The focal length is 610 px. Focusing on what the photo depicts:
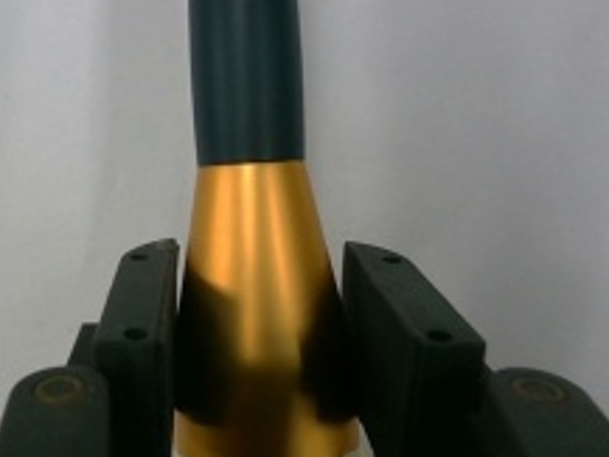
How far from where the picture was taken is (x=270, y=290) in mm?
80

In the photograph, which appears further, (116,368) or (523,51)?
(523,51)

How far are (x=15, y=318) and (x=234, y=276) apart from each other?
73 millimetres

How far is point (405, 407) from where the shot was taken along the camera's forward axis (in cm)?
7.4

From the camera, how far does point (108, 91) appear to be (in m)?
0.120

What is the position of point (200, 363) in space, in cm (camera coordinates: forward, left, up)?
(8.2, 1.4, -1.9)

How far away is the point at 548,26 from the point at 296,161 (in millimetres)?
70

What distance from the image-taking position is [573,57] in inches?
5.01

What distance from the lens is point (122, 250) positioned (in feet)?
0.415

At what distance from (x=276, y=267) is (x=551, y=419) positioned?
3.5 centimetres

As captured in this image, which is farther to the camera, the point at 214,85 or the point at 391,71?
the point at 391,71

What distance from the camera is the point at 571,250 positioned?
5.29 inches

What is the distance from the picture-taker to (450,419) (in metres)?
0.074

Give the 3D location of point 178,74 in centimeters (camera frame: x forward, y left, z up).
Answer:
(12.1, 2.6, 3.1)

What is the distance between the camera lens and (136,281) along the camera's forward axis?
0.266 feet

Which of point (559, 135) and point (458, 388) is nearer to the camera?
point (458, 388)

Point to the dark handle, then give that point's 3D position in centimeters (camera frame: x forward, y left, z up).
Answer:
(248, 40), at (8.2, 0.8, 2.5)

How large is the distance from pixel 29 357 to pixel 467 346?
99 mm
